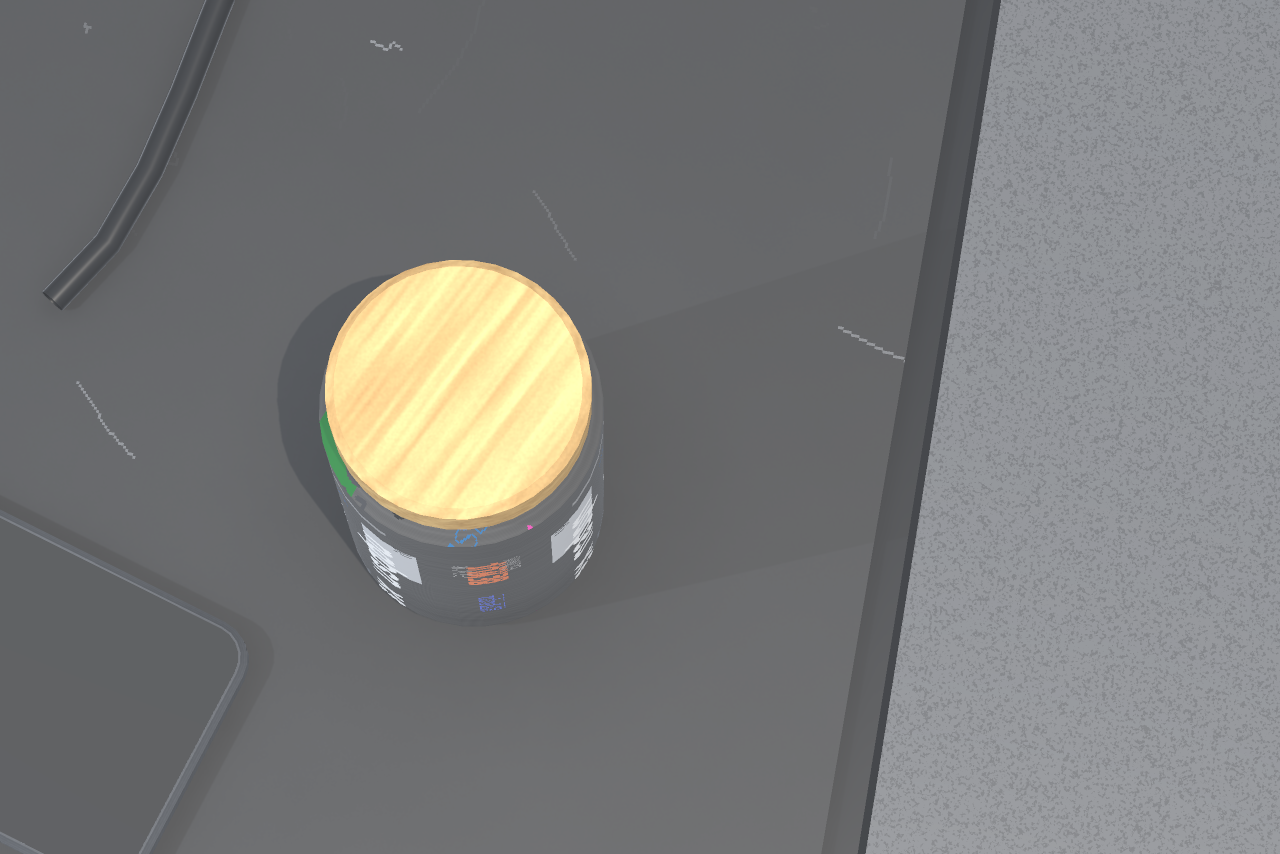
What's the distance from my viewpoint to the jar at [466, 441]? (Unit: centimetres) Roughly is fine. Answer: 87 cm
What's the distance from my viewpoint to pixel [1160, 522]? (Unit: centimetres) Roughly is fine. Answer: 166 cm
What's the distance from my viewpoint to pixel [390, 839]? (Unit: centimetres) Roughly is fine. Answer: 97 cm
What's the distance from my viewpoint to pixel [555, 403]? (Unit: centimetres) Roughly is fine. Answer: 87 cm
What's the distance from my viewpoint to pixel [575, 294]? (Unit: centimetres) Roughly is fine. Answer: 100 cm
What's the distance from my viewpoint to pixel [327, 323]? (Unit: centimetres) Roughly is fine. Answer: 100 cm
Calculate the distance from pixel [555, 403] to the jar at [466, 441]. (Unit: centimetres) Roughly is fine. Answer: 2 cm
Depth estimate for pixel [236, 689], please. (Unit: centimetres) Roughly is fine. Answer: 98 cm
